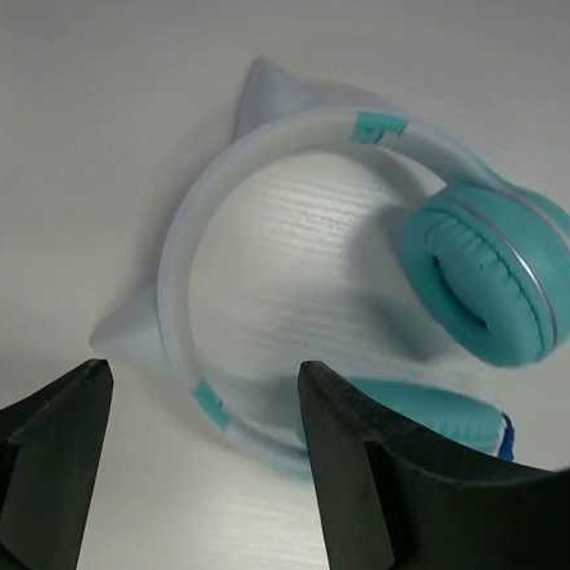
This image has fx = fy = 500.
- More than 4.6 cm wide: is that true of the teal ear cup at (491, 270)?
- yes
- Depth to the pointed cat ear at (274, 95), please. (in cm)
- around 25.4 cm
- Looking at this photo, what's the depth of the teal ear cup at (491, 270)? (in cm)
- around 19.8 cm
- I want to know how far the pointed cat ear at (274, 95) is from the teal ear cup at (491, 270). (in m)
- around 0.135 m
